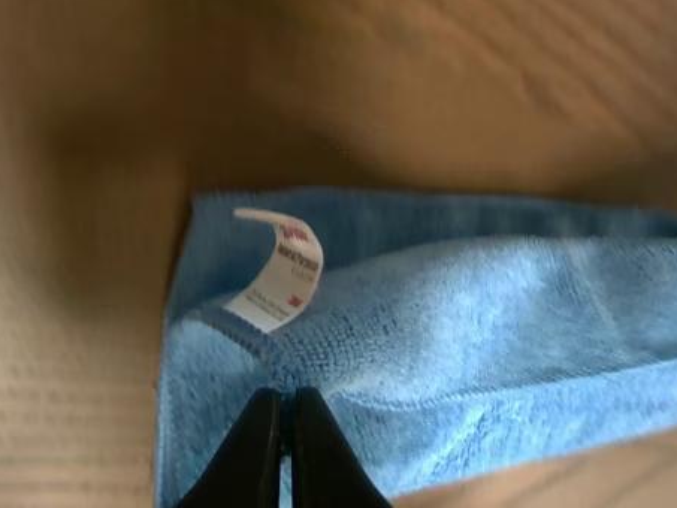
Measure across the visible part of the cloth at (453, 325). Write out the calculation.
Real size ≈ 12.8 cm
Endpoints: (448, 195), (461, 477)
Apparent size = √((461 − 448)² + (477 − 195)²) = 282 px
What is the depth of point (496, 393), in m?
0.204
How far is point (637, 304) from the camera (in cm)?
22.7
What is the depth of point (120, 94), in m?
0.141
